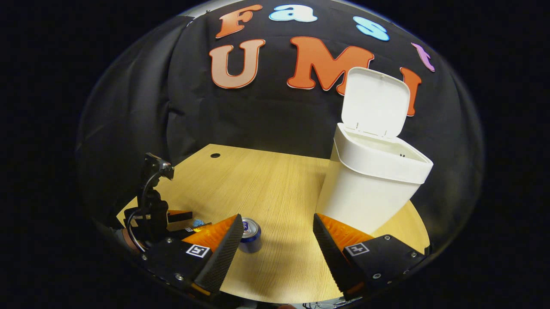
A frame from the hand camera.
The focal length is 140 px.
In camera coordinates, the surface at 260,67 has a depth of 47 cm.
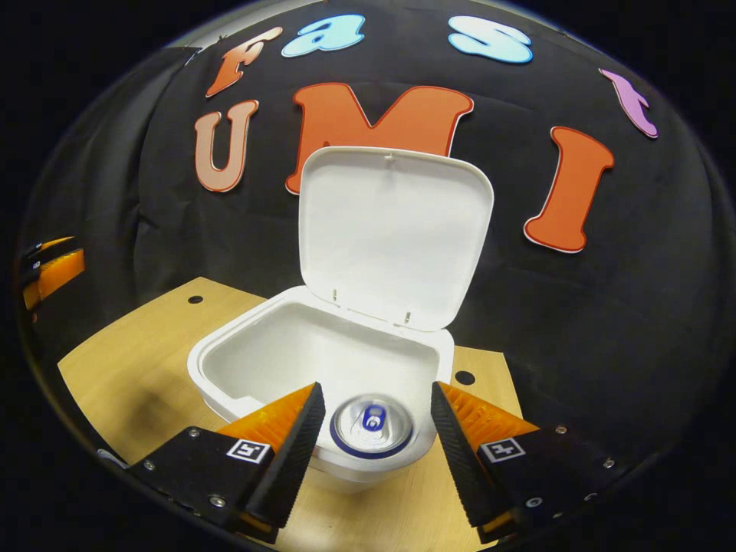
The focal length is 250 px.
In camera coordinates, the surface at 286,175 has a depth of 46 cm.
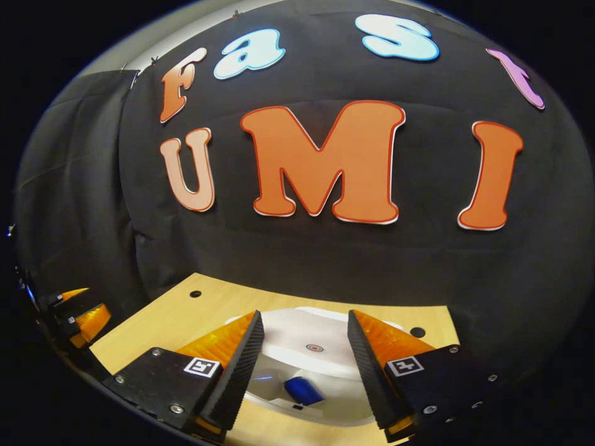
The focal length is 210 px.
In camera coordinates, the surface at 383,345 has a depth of 8 cm.
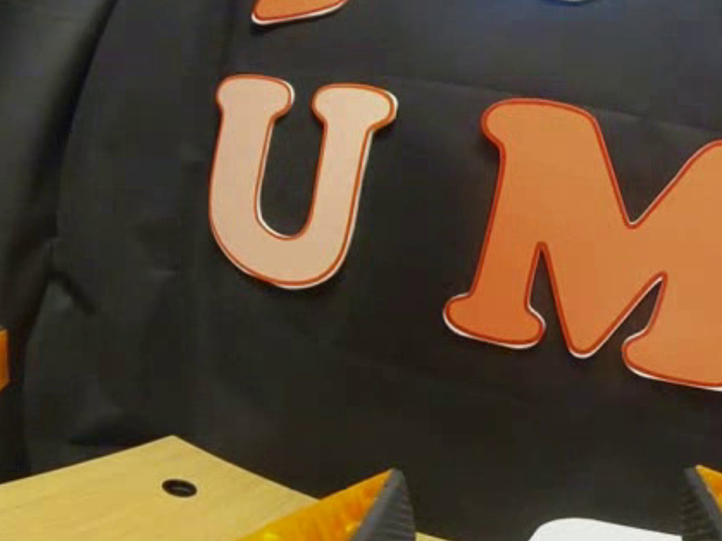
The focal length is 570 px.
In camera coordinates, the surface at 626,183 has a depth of 50 cm.
